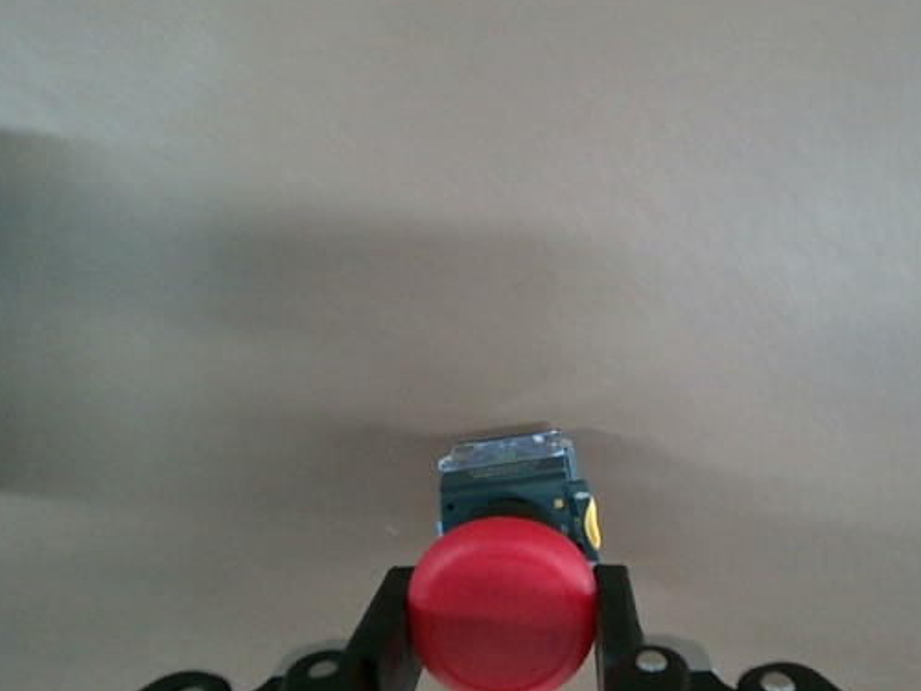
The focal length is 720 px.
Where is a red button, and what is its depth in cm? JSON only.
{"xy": [503, 592], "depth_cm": 13.7}
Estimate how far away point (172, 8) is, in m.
0.203
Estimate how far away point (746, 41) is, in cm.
20.6
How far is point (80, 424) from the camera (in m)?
0.221
